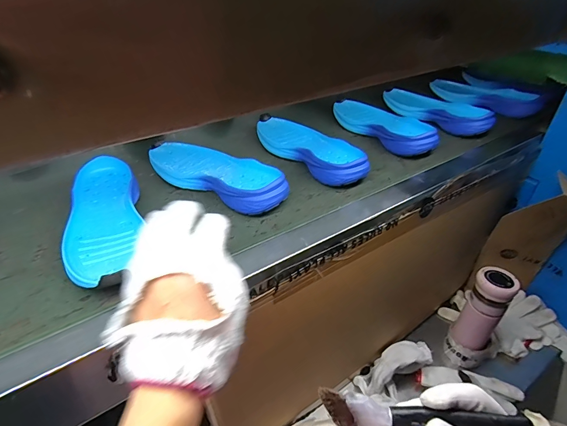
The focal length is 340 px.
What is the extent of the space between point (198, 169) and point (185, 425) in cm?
37.7

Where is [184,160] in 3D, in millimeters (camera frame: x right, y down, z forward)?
(-160, -85, 551)

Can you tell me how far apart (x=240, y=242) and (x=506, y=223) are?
59.9 cm

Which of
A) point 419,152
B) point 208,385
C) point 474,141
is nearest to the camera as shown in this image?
point 208,385

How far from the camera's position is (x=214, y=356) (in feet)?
0.828

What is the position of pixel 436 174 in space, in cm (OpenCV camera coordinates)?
(25.0, -6.2, 55.6)

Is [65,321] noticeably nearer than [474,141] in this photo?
Yes

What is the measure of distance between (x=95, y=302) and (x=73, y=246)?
8.0 cm

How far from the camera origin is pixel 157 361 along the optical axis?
0.247 m

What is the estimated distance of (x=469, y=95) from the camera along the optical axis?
2.647 ft

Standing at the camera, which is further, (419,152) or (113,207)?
(419,152)

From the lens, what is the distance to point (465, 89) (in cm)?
83.3

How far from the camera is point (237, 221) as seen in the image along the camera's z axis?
1.491 ft

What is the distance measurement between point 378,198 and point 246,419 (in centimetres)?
46.1

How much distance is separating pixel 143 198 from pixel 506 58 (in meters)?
0.841

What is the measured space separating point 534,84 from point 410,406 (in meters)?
0.807

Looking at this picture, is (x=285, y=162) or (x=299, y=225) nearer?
(x=299, y=225)

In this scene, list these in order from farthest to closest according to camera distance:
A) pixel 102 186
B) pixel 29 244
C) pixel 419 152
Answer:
pixel 419 152 > pixel 102 186 > pixel 29 244

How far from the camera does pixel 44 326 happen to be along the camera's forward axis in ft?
1.061

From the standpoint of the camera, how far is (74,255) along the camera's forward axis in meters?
0.373

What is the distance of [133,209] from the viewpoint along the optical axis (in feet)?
1.414

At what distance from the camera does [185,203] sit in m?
0.327

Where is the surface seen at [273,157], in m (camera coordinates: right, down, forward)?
(-0.018, -0.098, 0.600)
